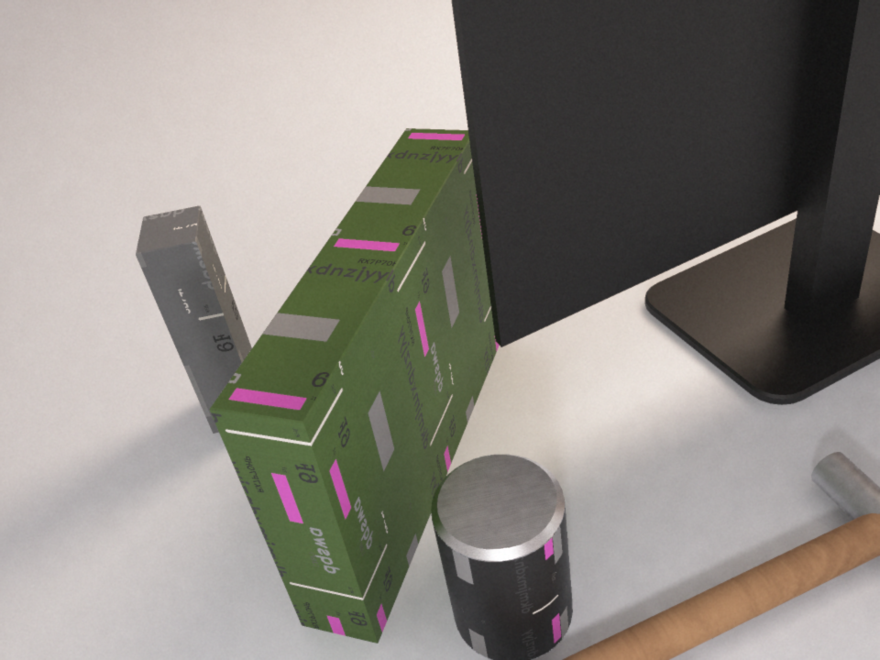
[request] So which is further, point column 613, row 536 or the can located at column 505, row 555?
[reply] Point column 613, row 536
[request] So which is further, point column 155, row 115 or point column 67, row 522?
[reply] Point column 155, row 115
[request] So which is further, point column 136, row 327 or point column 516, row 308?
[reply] Point column 136, row 327
